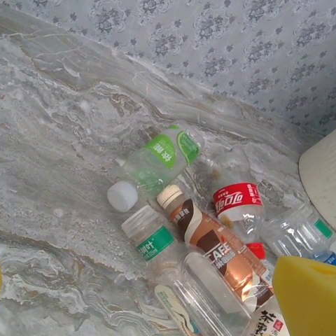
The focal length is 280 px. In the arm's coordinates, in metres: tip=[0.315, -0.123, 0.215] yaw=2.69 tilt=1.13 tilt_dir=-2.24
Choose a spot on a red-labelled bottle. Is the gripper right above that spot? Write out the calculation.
Red-labelled bottle: pixel (237, 199)
Spot straight below the gripper: (41, 330)
Error right in the picture: about 0.208 m
Error up in the picture: about 0.150 m
Picture right, in the arm's axes = (cos(yaw), sin(yaw)) = (cos(2.69), sin(2.69)) = (-0.900, 0.436)
Picture up, in the arm's axes = (-sin(yaw), cos(yaw)) = (-0.436, -0.900)
Move = error right * picture right + error up * picture up = 0.208 * (-0.900, 0.436) + 0.150 * (-0.436, -0.900) = (-0.253, -0.044) m
Target = tip + move = (0.315, -0.123) + (-0.253, -0.044) = (0.062, -0.167) m
Length of the move = sqrt((-0.253)^2 + (-0.044)^2) = 0.257 m
Lined up (within 0.02 m)? 0.257 >= 0.02, so no
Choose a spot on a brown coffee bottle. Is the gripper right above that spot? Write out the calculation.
Brown coffee bottle: pixel (213, 245)
Spot straight below the gripper: (41, 330)
Error right in the picture: about 0.162 m
Error up in the picture: about 0.085 m
Picture right, in the arm's axes = (cos(yaw), sin(yaw)) = (cos(2.69), sin(2.69)) = (-0.900, 0.436)
Picture up, in the arm's axes = (-sin(yaw), cos(yaw)) = (-0.436, -0.900)
Move = error right * picture right + error up * picture up = 0.162 * (-0.900, 0.436) + 0.085 * (-0.436, -0.900) = (-0.183, -0.006) m
Target = tip + move = (0.315, -0.123) + (-0.183, -0.006) = (0.132, -0.129) m
Length of the move = sqrt((-0.183)^2 + (-0.006)^2) = 0.183 m
Lined up (within 0.02 m)? 0.183 >= 0.02, so no
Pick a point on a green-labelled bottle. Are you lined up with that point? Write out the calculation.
Green-labelled bottle: pixel (167, 151)
Spot straight below the gripper: (41, 330)
Error right in the picture: about 0.104 m
Error up in the picture: about 0.192 m
Picture right, in the arm's axes = (cos(yaw), sin(yaw)) = (cos(2.69), sin(2.69)) = (-0.900, 0.436)
Picture up, in the arm's axes = (-sin(yaw), cos(yaw)) = (-0.436, -0.900)
Move = error right * picture right + error up * picture up = 0.104 * (-0.900, 0.436) + 0.192 * (-0.436, -0.900) = (-0.177, -0.127) m
Target = tip + move = (0.315, -0.123) + (-0.177, -0.127) = (0.138, -0.250) m
Length of the move = sqrt((-0.177)^2 + (-0.127)^2) = 0.218 m
Lined up (within 0.02 m)? 0.218 >= 0.02, so no
